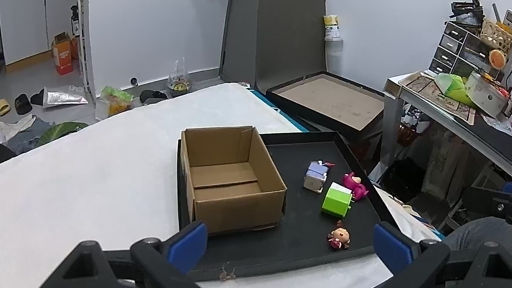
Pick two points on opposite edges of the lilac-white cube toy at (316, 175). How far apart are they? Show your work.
Physical size: about 6.7 cm
Edges: (311, 190), (321, 162)
Size in the image = sqrt((321 - 311)^2 + (190 - 162)^2) = 30 px
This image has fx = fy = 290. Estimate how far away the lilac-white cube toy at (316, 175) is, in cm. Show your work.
Depth = focal length * physical size / size in the image = 290 * 6.7 / 30 = 64.8 cm
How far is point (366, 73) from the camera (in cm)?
118.7
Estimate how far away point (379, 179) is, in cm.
104.3
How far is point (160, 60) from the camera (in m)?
1.60
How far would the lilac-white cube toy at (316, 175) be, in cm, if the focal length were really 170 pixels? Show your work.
Depth = focal length * physical size / size in the image = 170 * 6.7 / 30 = 38.0 cm
